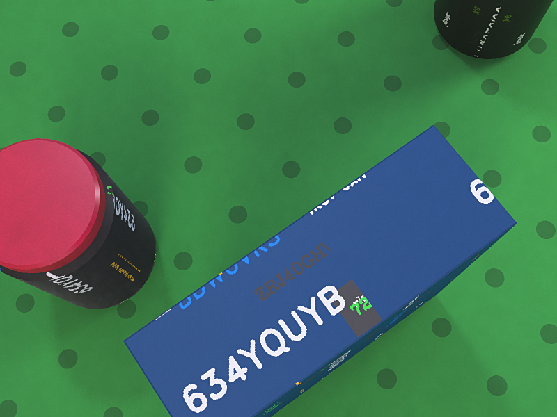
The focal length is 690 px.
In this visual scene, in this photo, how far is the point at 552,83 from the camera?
1.794 feet

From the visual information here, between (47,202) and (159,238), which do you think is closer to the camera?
(47,202)

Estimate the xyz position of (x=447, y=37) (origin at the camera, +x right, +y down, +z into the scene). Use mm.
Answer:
(134, -136, 549)

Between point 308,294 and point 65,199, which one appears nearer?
point 308,294

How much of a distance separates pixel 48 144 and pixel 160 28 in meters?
0.214

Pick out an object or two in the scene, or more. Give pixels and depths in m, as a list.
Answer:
- jar (70, 226): 0.383 m
- box (322, 286): 0.303 m

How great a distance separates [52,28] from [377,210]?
1.272 feet

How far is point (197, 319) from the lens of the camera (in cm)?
30.1

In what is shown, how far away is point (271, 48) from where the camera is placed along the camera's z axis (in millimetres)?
566

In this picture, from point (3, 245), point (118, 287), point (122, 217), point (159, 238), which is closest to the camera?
point (3, 245)

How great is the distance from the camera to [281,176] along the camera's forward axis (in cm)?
53.5

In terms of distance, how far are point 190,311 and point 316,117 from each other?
11.05 inches

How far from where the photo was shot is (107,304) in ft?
1.627

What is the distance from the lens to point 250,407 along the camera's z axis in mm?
290

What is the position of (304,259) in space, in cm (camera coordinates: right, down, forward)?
(1.2, 2.3, 30.7)

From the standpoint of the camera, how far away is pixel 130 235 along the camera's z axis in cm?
44.3

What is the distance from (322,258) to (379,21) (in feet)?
1.059

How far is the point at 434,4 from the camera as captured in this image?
56.0 cm
